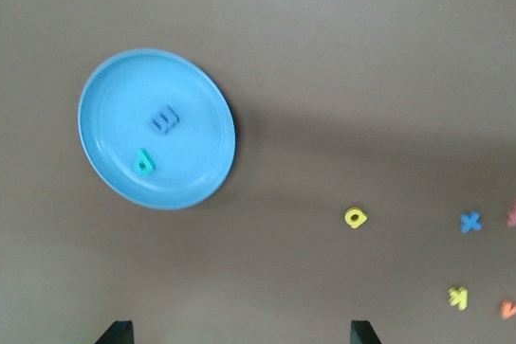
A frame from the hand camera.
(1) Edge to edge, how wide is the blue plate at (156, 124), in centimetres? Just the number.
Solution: 19.9
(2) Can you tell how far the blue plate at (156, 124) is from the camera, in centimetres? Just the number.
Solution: 46.4
